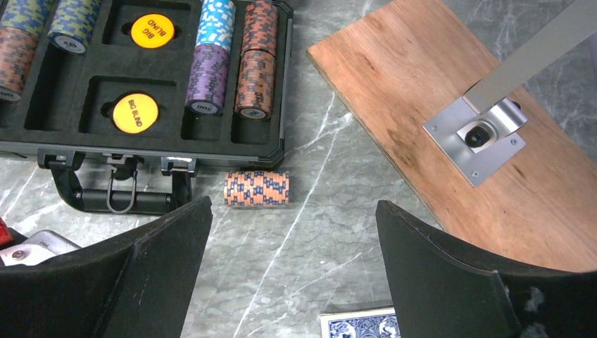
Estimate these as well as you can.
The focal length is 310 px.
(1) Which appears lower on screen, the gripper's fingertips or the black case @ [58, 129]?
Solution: the gripper's fingertips
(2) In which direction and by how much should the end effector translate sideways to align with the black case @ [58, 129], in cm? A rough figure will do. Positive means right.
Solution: -26
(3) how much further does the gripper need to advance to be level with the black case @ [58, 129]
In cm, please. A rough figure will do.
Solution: 16
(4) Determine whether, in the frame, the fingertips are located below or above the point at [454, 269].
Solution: above
